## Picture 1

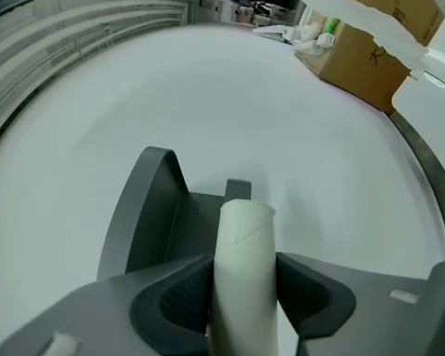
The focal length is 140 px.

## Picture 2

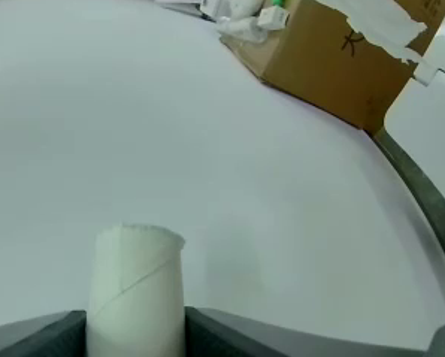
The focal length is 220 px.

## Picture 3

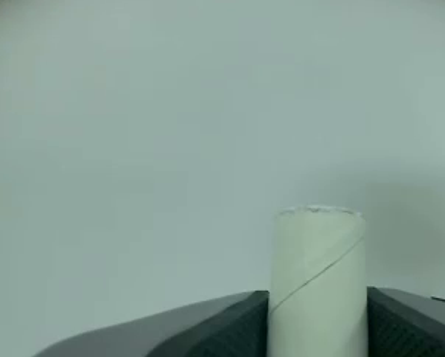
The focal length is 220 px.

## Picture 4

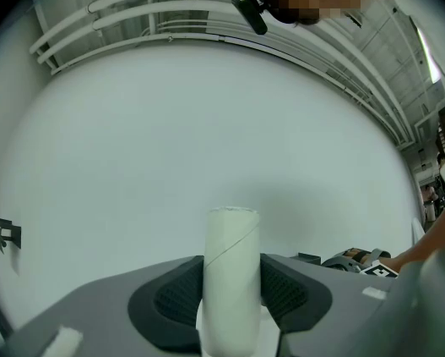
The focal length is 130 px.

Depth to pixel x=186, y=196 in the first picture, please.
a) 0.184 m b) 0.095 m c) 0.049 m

a)

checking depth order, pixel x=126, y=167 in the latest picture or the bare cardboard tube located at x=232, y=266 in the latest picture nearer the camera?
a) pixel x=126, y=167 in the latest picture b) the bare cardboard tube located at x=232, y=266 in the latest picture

b)

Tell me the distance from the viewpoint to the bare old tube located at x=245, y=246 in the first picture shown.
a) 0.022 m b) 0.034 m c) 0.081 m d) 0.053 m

c)

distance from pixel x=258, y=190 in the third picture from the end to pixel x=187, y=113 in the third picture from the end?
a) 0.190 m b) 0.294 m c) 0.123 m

a)

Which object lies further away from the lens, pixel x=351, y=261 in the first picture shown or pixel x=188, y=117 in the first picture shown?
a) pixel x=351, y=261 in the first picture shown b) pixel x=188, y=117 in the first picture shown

b)

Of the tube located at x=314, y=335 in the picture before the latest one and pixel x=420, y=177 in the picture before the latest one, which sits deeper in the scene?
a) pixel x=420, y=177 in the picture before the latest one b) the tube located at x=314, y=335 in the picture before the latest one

a)

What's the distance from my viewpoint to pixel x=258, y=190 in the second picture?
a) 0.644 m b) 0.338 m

b)

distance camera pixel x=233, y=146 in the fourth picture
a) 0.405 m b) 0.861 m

a)

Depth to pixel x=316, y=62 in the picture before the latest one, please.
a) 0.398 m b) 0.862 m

a)

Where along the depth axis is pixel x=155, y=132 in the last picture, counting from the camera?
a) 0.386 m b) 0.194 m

a)

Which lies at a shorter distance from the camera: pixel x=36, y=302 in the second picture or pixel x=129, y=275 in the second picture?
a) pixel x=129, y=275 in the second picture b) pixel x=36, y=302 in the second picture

a)

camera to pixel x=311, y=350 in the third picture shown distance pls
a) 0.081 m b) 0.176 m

a)

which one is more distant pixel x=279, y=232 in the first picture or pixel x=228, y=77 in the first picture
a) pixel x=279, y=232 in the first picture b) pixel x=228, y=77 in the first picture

b)

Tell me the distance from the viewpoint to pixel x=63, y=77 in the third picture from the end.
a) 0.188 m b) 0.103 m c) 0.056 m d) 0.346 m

d)

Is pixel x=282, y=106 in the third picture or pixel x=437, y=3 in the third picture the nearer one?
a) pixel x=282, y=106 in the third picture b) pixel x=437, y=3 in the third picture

a)

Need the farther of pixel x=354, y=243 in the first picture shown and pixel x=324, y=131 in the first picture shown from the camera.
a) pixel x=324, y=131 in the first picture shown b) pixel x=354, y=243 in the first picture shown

a)

